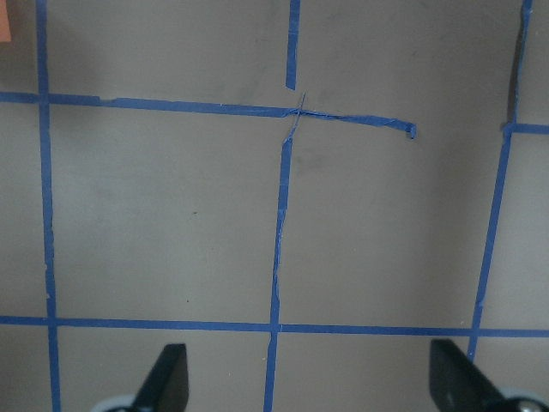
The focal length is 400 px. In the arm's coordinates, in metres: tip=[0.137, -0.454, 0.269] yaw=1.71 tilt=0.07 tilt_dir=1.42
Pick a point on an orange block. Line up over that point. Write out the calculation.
Orange block: pixel (4, 23)
Going straight down, the gripper lands at: (273, 230)
Error right in the picture ≈ -0.249 m
Error up in the picture ≈ 0.210 m
Picture right, in the arm's axes = (cos(yaw), sin(yaw)) = (cos(1.71), sin(1.71)) = (-0.139, 0.990)
Picture up, in the arm's axes = (-sin(yaw), cos(yaw)) = (-0.990, -0.139)
Move = error right × picture right + error up × picture up = -0.249 × (-0.139, 0.990) + 0.210 × (-0.990, -0.139) = (-0.173, -0.276) m
Target = tip + move = (0.137, -0.454) + (-0.173, -0.276) = (-0.036, -0.730) m
Distance to move = √((-0.173)² + (-0.276)²) = 0.326 m
Lined up before moving (within 0.02 m)? 0.326 ≥ 0.02, so no
